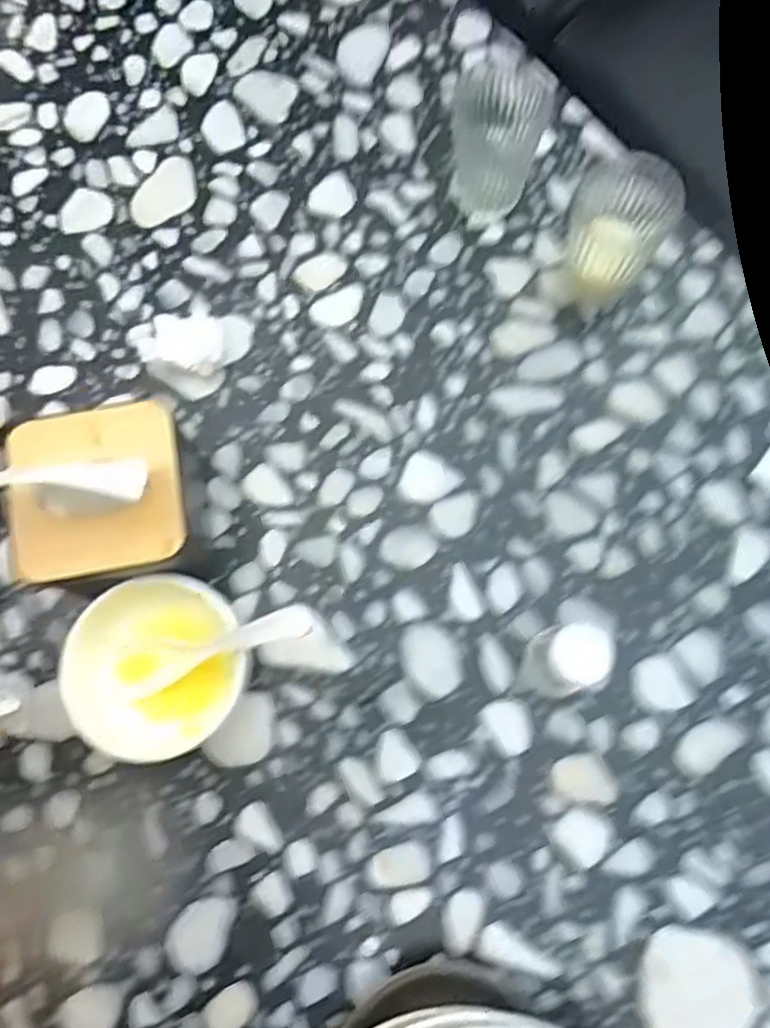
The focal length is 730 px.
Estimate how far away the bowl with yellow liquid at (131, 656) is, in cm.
48.9
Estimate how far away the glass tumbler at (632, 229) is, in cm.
53.3
